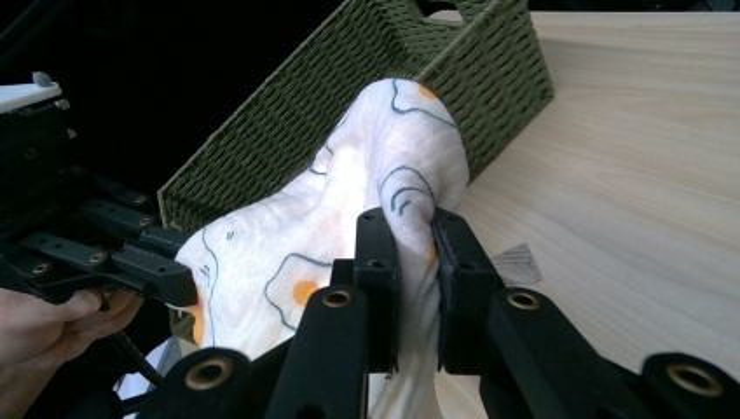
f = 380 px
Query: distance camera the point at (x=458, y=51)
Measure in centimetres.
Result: 29.6
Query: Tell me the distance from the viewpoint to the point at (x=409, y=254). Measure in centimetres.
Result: 8.7
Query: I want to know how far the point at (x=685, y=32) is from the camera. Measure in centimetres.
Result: 32.3
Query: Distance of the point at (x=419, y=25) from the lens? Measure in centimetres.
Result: 46.4
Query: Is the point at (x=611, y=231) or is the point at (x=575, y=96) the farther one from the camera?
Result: point at (x=575, y=96)
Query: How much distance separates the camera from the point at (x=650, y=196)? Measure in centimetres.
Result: 26.5
